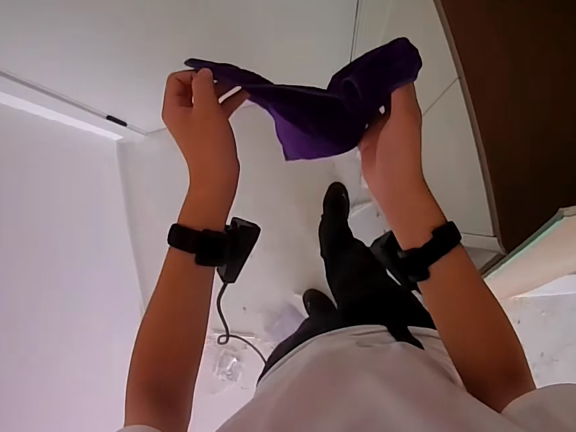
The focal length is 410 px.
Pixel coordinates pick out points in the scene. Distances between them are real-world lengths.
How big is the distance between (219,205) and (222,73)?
0.144 m

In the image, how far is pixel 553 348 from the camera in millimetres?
1373

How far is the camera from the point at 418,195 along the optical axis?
385mm

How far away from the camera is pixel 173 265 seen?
0.404 meters

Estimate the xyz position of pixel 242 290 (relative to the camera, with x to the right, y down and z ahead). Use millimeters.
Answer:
(-171, 277, 1520)

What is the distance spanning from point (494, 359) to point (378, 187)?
0.217m

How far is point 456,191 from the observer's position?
64.4 centimetres

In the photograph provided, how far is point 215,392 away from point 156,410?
1.275 meters

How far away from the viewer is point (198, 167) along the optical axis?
1.299 feet

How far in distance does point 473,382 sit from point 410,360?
7.6 centimetres

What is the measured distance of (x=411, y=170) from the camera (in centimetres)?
38.6

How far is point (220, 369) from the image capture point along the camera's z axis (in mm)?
1513

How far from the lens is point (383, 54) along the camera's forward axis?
0.431 meters

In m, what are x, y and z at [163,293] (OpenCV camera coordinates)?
(-0.128, 0.078, 0.403)

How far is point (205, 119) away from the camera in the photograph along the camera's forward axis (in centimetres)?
38.6

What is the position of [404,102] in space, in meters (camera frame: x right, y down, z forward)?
(0.117, -0.116, 0.396)
